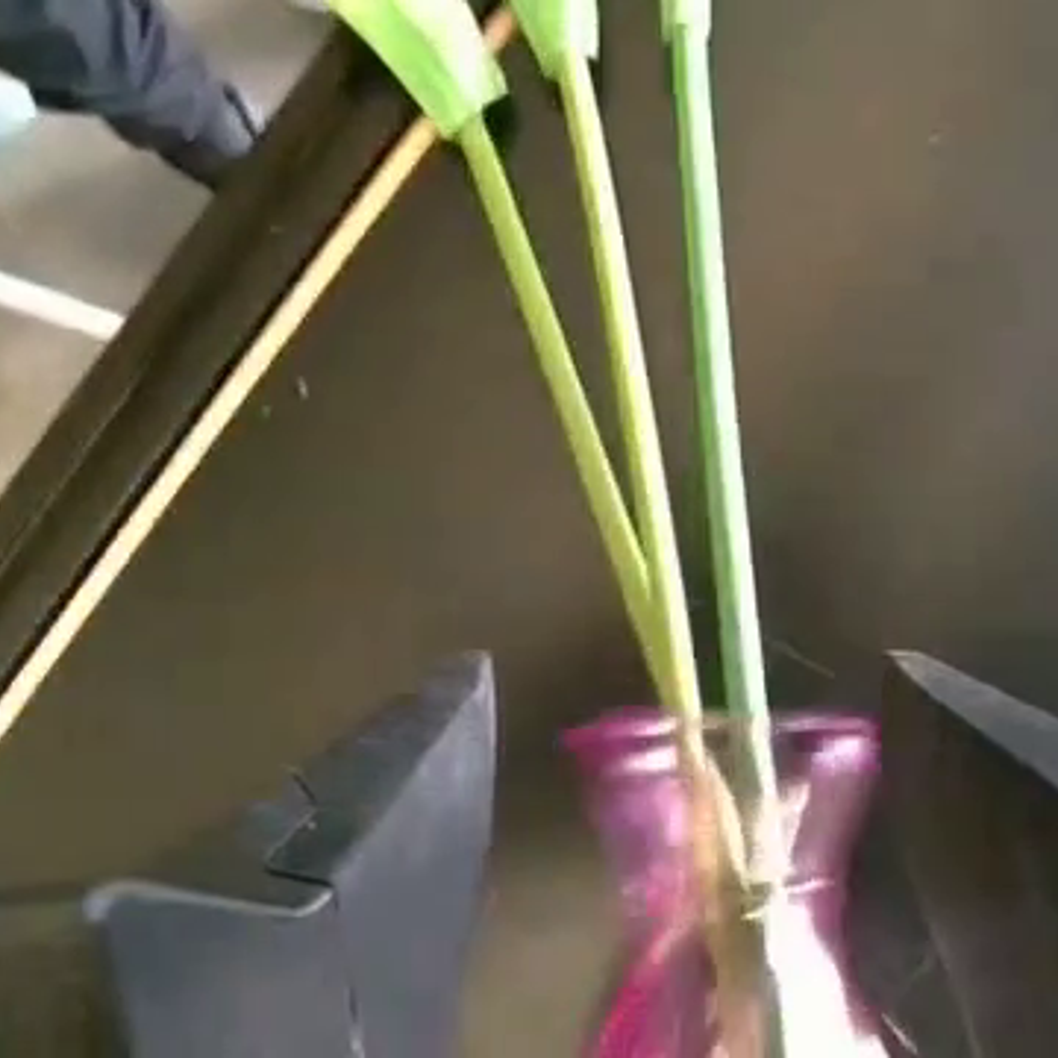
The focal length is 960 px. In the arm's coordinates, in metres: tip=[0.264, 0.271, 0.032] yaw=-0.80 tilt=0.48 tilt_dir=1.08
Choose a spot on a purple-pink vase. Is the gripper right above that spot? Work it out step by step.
Purple-pink vase: pixel (645, 809)
Going straight down, the gripper lands at: (721, 676)
Offset right in the picture ≈ -0.011 m
Offset up in the picture ≈ -0.020 m
Picture right, in the arm's axes = (cos(yaw), sin(yaw)) = (cos(-0.80), sin(-0.80)) = (0.697, -0.717)
Picture up, in the arm's axes = (-sin(yaw), cos(yaw)) = (0.717, 0.697)
Move = offset right · picture right + offset up · picture up = -0.011 · (0.697, -0.717) + (-0.020) · (0.717, 0.697) = (-0.022, -0.006) m
Target = tip + move = (0.264, 0.271) + (-0.022, -0.006) = (0.242, 0.265) m
Distance to move = √((-0.022)² + (-0.006)²) = 0.023 m
Lined up (within 0.02 m)? 0.023 ≥ 0.02, so no
